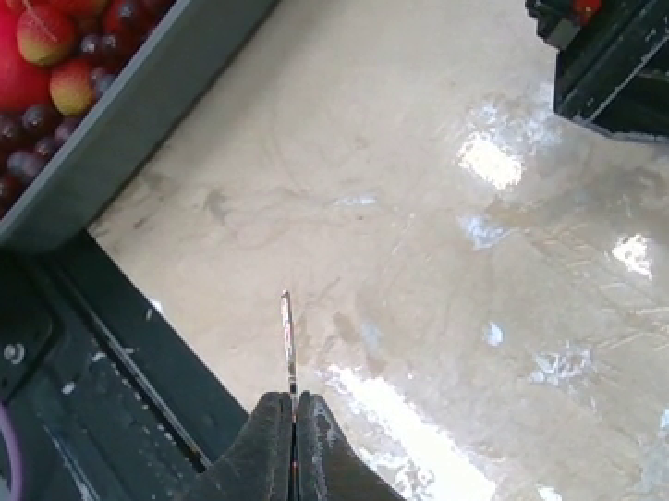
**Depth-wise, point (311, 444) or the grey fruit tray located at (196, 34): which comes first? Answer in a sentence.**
Of point (311, 444) and the grey fruit tray located at (196, 34), the shallower in depth is point (311, 444).

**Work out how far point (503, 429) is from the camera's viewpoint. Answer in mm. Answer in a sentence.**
The z-distance from the camera to point (503, 429) is 297 mm.

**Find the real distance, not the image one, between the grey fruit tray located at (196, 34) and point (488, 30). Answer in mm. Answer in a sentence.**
In the real scene, the grey fruit tray located at (196, 34) and point (488, 30) are separated by 156 mm, point to point.

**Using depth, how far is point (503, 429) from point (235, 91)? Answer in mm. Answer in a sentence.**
In the real scene, point (503, 429) and point (235, 91) are separated by 253 mm, point to point.

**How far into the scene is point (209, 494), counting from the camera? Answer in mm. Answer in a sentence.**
The distance from the camera to point (209, 494) is 89 mm.

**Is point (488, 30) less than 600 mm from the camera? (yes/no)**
Yes

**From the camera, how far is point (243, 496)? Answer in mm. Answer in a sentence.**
The estimated depth of point (243, 496) from the camera is 88 mm.

